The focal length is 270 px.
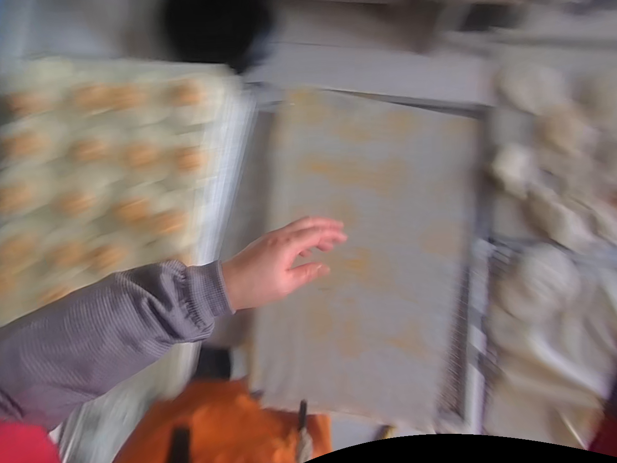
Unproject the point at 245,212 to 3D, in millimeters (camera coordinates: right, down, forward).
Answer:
(-125, -39, 547)

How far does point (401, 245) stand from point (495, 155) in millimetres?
239

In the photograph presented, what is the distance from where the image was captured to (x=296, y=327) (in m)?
0.531

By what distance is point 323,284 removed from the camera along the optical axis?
531 mm

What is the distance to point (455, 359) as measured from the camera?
1.612ft

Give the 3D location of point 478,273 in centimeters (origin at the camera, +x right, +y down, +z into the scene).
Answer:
(30.9, 7.6, 49.7)

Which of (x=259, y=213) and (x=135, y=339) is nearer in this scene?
(x=135, y=339)

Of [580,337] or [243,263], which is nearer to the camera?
[243,263]

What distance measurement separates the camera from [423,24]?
121.2 centimetres

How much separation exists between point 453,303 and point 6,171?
861 mm

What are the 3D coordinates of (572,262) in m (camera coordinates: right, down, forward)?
(0.471, 0.055, 0.487)

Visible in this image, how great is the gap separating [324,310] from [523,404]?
377 mm

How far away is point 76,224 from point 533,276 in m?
0.822

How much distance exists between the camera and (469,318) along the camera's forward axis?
1.634 feet

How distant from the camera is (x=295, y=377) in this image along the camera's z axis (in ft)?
1.687

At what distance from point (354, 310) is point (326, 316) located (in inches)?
2.15

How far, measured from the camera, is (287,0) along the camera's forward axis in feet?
4.775

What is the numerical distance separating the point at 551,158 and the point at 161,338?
0.690 meters

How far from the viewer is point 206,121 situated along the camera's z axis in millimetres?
508

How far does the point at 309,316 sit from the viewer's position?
53.3 centimetres

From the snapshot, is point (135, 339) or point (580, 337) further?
point (580, 337)
